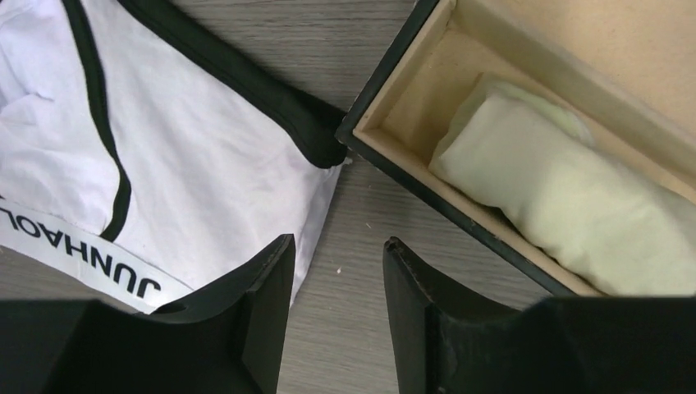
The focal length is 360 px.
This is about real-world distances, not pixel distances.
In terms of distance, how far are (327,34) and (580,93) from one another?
11.4 centimetres

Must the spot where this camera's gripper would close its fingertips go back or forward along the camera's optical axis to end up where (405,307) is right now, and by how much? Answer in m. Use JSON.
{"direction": "back", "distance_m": 0.054}

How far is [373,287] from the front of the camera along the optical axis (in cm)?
20.3

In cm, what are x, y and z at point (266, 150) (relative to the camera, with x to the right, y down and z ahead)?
(-4.3, -2.8, 19.6)

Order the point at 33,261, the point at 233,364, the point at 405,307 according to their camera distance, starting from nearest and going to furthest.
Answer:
1. the point at 233,364
2. the point at 405,307
3. the point at 33,261

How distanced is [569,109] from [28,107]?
0.943 ft

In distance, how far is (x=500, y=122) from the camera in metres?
0.12

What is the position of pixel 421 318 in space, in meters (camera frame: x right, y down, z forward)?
(0.017, 0.025, 0.075)

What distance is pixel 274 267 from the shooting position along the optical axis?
0.11 meters

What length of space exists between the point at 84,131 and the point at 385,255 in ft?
0.63

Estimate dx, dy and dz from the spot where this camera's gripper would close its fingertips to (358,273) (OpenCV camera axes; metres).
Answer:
(0.011, 0.023, 0.053)

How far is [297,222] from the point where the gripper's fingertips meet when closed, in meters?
0.06

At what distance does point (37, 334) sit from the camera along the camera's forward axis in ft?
0.11

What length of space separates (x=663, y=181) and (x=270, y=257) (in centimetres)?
16.7

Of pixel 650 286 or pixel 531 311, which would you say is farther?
pixel 650 286

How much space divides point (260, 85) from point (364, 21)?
0.198 feet

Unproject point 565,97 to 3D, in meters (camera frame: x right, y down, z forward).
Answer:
(0.092, -0.043, 0.146)

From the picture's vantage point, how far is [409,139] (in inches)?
6.80

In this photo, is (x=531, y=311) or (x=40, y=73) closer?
(x=531, y=311)

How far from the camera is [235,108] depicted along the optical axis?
19.4cm

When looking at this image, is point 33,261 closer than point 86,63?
No

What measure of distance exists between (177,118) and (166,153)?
0.073 ft

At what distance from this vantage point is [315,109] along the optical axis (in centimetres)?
17.9

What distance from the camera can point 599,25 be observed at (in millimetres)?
144

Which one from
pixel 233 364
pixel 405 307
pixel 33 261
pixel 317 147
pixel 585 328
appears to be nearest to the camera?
pixel 585 328

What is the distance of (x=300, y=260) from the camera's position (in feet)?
0.67

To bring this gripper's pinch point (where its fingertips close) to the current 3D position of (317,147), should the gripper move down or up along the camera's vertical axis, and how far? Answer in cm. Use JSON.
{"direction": "up", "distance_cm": 4.3}
